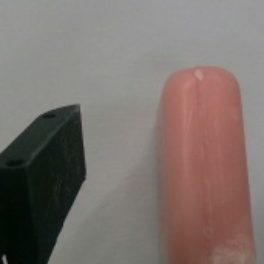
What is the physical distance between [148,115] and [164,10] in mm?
62

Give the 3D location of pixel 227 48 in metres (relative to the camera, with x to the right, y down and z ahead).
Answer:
(0.053, -0.046, 0.182)

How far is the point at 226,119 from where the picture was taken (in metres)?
0.12

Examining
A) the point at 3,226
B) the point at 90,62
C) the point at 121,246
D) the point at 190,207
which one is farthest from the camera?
the point at 90,62

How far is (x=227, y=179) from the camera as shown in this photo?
11.1cm

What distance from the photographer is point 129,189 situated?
0.16m

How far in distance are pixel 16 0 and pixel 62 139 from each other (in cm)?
12.8

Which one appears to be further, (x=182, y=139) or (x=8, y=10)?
(x=8, y=10)

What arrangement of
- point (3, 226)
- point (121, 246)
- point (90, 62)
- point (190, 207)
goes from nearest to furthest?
point (3, 226), point (190, 207), point (121, 246), point (90, 62)

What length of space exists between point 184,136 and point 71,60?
3.57 inches

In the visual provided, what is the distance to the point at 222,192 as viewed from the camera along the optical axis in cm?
10.9

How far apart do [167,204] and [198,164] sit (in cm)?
1.9

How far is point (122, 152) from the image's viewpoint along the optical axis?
0.17 m

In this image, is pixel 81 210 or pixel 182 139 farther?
pixel 81 210

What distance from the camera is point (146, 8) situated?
18.8 cm

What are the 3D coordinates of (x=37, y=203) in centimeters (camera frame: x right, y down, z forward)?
(-2.2, 1.7, 8.1)

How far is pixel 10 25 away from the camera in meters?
0.19

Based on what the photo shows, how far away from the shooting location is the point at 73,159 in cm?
10.3

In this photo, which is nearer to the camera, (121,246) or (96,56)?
(121,246)

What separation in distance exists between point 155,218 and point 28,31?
11.9cm

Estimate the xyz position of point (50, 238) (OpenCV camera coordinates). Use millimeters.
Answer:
(-20, 27, 87)

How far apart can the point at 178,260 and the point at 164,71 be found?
10.2cm

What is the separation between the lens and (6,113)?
0.17m
